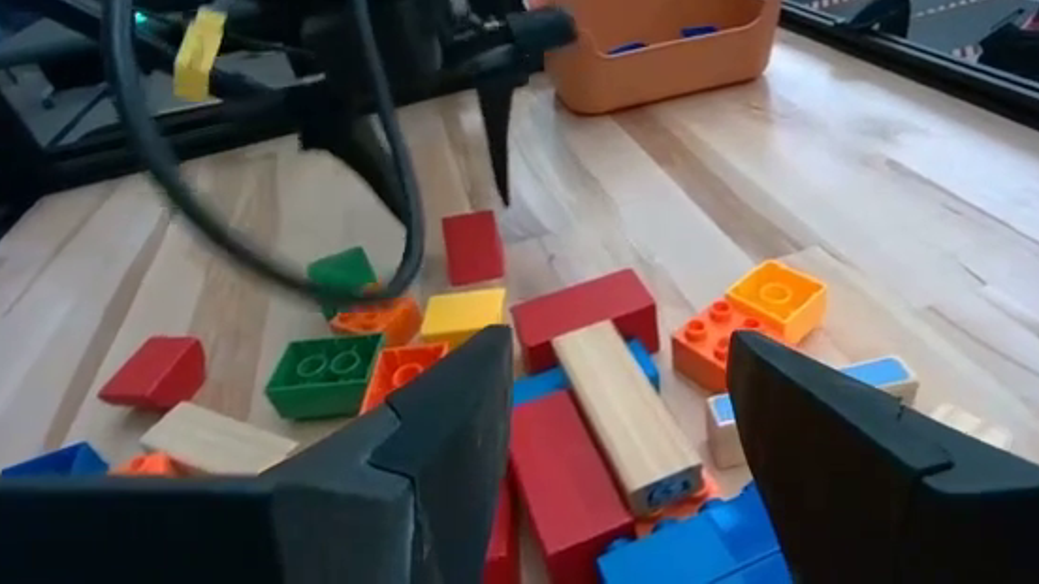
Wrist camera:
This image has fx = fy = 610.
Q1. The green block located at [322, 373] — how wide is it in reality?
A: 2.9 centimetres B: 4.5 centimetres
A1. B: 4.5 centimetres

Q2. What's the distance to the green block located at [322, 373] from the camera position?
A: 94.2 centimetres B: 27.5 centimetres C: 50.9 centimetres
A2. B: 27.5 centimetres

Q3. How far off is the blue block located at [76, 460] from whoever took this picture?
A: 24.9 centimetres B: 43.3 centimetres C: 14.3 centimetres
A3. A: 24.9 centimetres

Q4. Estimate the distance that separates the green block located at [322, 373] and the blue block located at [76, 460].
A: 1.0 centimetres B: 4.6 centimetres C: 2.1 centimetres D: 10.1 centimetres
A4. D: 10.1 centimetres

